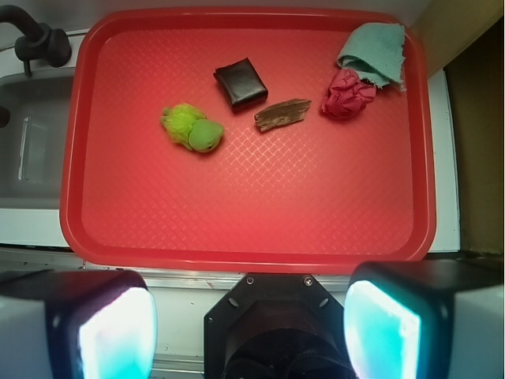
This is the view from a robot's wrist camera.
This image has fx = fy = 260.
Operator: Looking at this photo, what's the depth of the red fabric wad?
(A) 17.6cm (B) 63.4cm (C) 27.0cm (D) 41.4cm
Robot: C
Operator: Looking at this photo, what's the depth of the dark block?
(A) 28.1cm (B) 17.2cm
Robot: A
Operator: Looking at this photo, what's the depth of the blue cloth?
(A) 6.9cm (B) 14.2cm (C) 3.4cm (D) 29.2cm
Robot: D
Operator: Looking at this photo, what's the depth of the bark chip?
(A) 17.5cm (B) 29.2cm
Robot: B
Operator: Looking at this photo, what's the depth of the red tray?
(A) 56.1cm (B) 27.3cm (C) 115.4cm
Robot: B
Operator: Looking at this photo, what's the depth of the plush toy?
(A) 58.2cm (B) 27.1cm (C) 18.5cm (D) 39.7cm
Robot: B
Operator: What is the true 3D distance from the red fabric wad at column 348, row 94 to the bark chip at column 282, row 114?
(A) 7.2cm (B) 11.9cm
Robot: A
Operator: Okay, and how long is the bark chip?
(A) 6.5cm (B) 12.1cm
Robot: A
